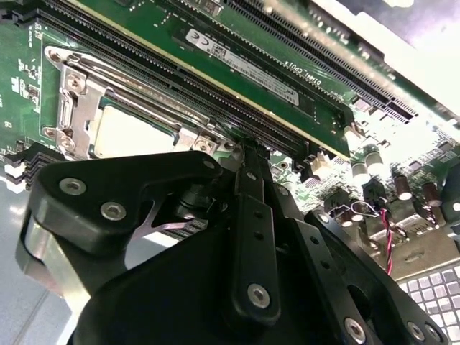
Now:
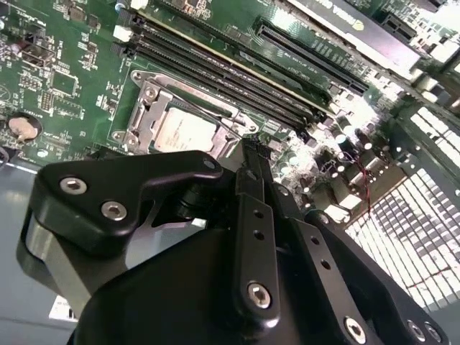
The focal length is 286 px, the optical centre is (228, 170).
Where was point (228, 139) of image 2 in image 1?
hidden
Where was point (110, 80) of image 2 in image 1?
[21, 58]
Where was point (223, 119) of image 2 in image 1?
[184, 130]
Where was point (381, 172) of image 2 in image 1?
[419, 233]
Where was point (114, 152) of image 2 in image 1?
[52, 151]
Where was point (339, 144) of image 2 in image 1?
[360, 185]
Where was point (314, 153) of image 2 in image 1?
[321, 190]
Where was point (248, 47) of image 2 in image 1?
[215, 20]
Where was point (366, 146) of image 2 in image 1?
[402, 196]
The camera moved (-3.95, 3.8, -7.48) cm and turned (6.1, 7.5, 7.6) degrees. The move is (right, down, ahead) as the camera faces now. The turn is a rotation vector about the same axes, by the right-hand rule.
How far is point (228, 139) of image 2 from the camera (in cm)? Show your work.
Same point in image 1: hidden, so can't triangulate
Estimated depth ≈ 23.1 cm
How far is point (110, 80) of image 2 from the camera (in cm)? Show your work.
Same point in image 1: (21, 58)
Lens distortion: small
Corrected for the turn = (21, 58) rotated by (-6.1, -7.5, -7.6) degrees = (-47, 114)
Parallax in x = -47 − 110 = -157 px
Pixels from centre = -47 − 228 = -275 px
Depth = (focal length × move right − pixels from centre × move ahead) / parallax = (286 × (-3.95) − (-275) × (-7.48)) / (-157) = (-1129.7 − 2057) / (-157) = -3186.7 / (-157) = 20.3 cm
